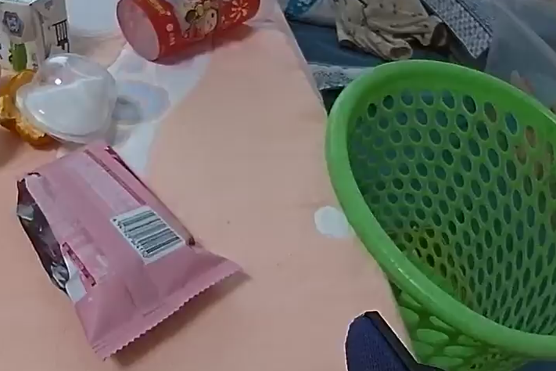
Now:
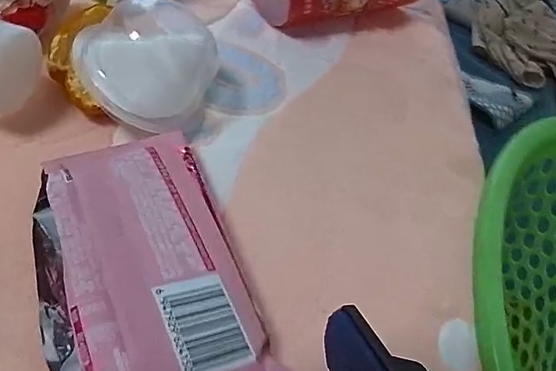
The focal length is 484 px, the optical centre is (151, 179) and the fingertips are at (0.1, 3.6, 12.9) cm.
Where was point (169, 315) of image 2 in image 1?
[124, 230]
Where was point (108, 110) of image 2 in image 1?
[52, 135]
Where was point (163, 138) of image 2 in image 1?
[92, 145]
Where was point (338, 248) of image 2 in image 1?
[229, 184]
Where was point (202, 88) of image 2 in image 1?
[110, 112]
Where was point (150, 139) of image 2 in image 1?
[84, 147]
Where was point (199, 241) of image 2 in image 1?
[133, 193]
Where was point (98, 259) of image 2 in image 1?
[72, 214]
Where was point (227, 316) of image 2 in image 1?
[161, 224]
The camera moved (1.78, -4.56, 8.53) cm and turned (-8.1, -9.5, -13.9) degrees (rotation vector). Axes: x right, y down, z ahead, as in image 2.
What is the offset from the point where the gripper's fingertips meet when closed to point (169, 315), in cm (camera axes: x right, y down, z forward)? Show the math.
Same point in image 1: (124, 230)
Lens distortion: small
Without the rotation = (124, 230) rotated by (8.1, 9.5, 13.9) degrees = (201, 164)
Parallax in y = 164 − 315 = -151 px
Pixels from centre = 164 − 179 = -15 px
Depth = (focal length × move down − pixels from centre × move ahead) / parallax = (484 × (-4.56) − (-15) × 8.53) / (-151) = (-2207.04 − (-127.95)) / (-151) = -2079.09 / (-151) = 13.8 cm
Right of the camera = (x − centre x) × depth / focal length = (169 − 151) × 13.8 / 484 = 0.5 cm
Down from the camera = (y − centre y) × depth / focal length = (315 − 179) × 13.8 / 484 = 3.9 cm
Offset = (right, down, depth) − fingertips = (0.5, 3.9, 13.8) − (0.1, 3.6, 12.9) = (0.4, 0.3, 0.9) cm
Would closing now pinch that exact spot? maybe
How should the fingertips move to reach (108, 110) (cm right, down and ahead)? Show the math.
Same point in image 1: (52, 135)
Lens distortion: small
Without the rotation = (52, 135) rotated by (8.1, 9.5, 13.9) degrees = (153, 53)
Parallax in y = 53 − 110 = -57 px
Pixels from centre = 53 − 179 = -126 px
Depth = (focal length × move down − pixels from centre × move ahead) / parallax = (484 × (-4.56) − (-126) × 8.53) / (-57) = (-2207.04 − (-1074.78)) / (-57) = -1132.26 / (-57) = 19.9 cm
Right of the camera = (x − centre x) × depth / focal length = (108 − 151) × 19.9 / 484 = -1.8 cm
Down from the camera = (y − centre y) × depth / focal length = (110 − 179) × 19.9 / 484 = -2.8 cm
Offset = (right, down, depth) − fingertips = (-1.8, -2.8, 19.9) − (0.1, 3.6, 12.9) = (-1.9, -6.4, 7.0) cm
Would closing now pinch that exact spot? no
